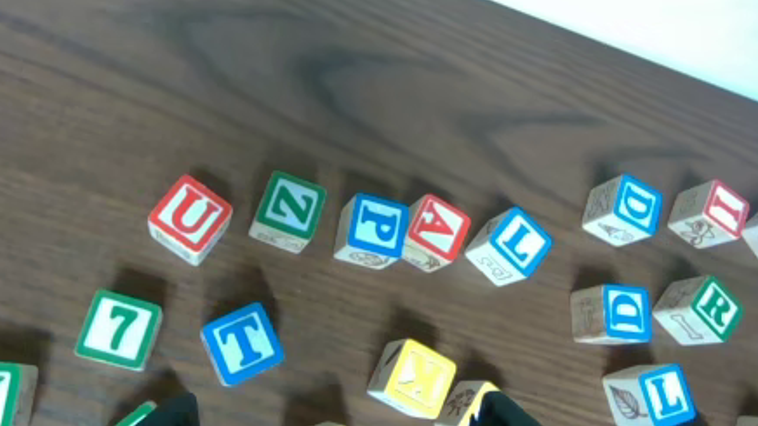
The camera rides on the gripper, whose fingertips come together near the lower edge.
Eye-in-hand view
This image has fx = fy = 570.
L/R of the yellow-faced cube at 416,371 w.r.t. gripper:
right
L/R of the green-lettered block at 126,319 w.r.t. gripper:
left
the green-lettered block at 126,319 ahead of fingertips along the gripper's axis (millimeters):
138
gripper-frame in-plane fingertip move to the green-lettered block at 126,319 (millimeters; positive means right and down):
(-92, 77)
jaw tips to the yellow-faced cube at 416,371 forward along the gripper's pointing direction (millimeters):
148
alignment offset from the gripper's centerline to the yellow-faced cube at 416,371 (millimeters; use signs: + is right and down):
(42, 115)
